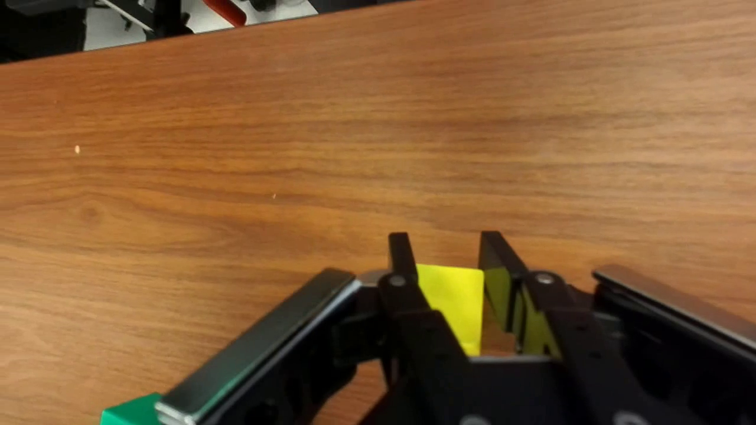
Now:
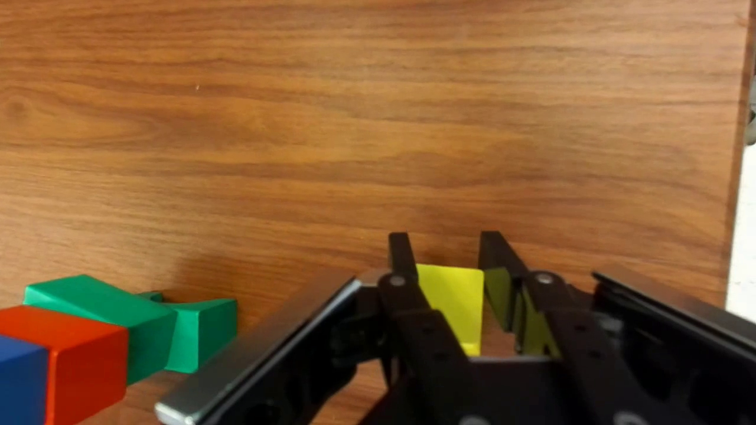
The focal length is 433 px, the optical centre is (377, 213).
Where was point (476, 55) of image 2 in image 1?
[566, 168]
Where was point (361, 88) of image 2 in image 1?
[444, 200]
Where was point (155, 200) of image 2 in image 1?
[225, 308]
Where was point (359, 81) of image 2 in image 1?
[442, 192]
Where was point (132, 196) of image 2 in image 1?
[201, 304]
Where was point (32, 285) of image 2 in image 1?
[108, 412]
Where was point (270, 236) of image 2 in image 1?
hidden
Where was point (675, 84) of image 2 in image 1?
out of view
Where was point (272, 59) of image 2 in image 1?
[351, 170]
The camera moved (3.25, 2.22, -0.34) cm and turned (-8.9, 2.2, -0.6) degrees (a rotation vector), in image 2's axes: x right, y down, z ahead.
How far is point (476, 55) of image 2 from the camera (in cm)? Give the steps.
Match in image 1: (566, 168)
Lens distortion: small
Without the rotation = (566, 168) rotated by (8.9, -2.2, 0.6) degrees = (552, 102)
Shift in x = 552 - 476 = 76 px
Pixels from centre = 552 - 377 = 175 px
Depth = (focal length * move right - pixels from centre * move ahead) / shift = (433 * 3.25 - 175 * (-0.34)) / 76 = (1407.25 - (-59.5)) / 76 = 1466.75 / 76 = 19.3 cm
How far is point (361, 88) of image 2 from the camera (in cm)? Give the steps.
Match in image 1: (444, 200)
Lens distortion: small
Without the rotation = (444, 200) rotated by (8.9, -2.2, 0.6) degrees = (429, 133)
Shift in x = 429 - 361 = 68 px
Pixels from centre = 429 - 377 = 52 px
Depth = (focal length * move right - pixels from centre * move ahead) / shift = (433 * 3.25 - 52 * (-0.34)) / 68 = (1407.25 - (-17.68)) / 68 = 1424.93 / 68 = 21.0 cm
